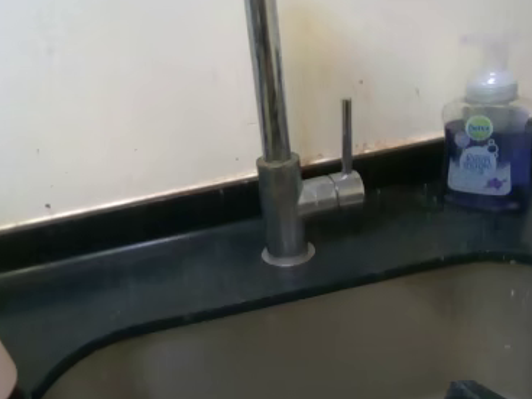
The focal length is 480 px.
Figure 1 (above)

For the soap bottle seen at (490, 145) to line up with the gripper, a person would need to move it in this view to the left.
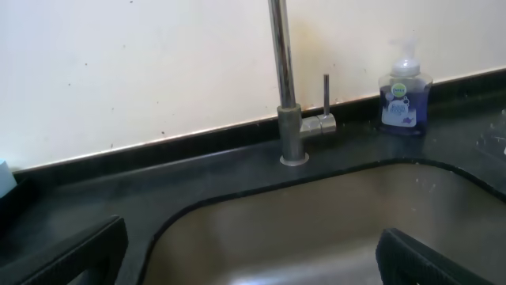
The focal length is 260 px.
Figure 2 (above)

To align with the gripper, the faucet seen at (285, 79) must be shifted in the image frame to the left.
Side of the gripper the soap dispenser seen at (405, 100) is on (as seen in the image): right
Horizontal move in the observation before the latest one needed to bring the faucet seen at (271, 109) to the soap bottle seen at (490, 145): right.
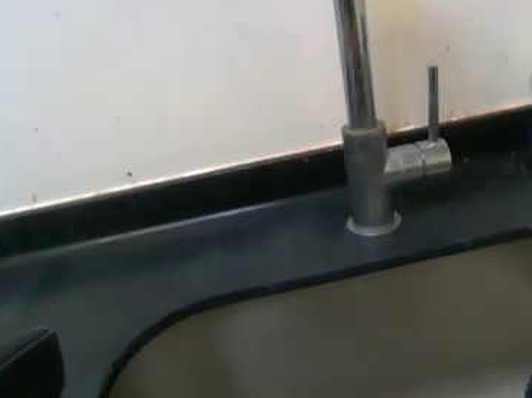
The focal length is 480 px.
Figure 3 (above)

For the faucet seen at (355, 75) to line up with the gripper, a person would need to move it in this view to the left.
